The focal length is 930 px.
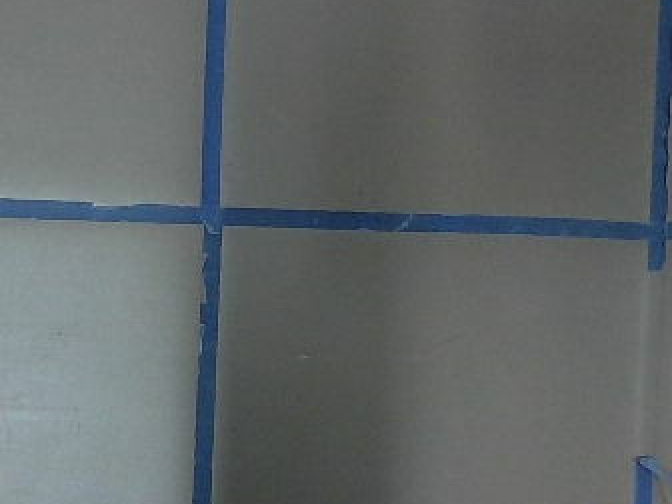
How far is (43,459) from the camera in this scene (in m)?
0.48

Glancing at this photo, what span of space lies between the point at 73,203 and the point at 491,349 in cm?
23.8

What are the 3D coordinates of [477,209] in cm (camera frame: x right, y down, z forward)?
(7.5, -2.3, 51.1)

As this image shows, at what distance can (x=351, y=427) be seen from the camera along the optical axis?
0.51m

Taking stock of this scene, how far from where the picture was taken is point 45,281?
1.567ft

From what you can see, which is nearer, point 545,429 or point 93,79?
point 93,79

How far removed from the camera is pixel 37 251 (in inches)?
18.74

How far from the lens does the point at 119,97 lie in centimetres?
47.8

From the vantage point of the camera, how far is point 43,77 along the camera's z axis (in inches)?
18.53

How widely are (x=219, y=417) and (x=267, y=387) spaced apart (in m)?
0.03

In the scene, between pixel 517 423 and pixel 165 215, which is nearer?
pixel 165 215

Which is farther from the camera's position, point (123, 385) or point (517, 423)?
point (517, 423)

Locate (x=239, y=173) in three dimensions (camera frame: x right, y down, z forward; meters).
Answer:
(-0.052, -0.042, 0.490)

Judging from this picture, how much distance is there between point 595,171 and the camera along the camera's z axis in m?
0.52

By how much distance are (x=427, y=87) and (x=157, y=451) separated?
0.24 m

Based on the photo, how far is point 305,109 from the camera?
49.3 cm

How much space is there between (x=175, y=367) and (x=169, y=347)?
1.1 cm

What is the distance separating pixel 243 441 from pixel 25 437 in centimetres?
11.6

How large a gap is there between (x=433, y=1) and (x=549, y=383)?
21.6 centimetres

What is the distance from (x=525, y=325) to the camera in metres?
0.52

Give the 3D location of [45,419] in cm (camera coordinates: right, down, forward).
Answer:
(-15.4, 8.9, 48.2)
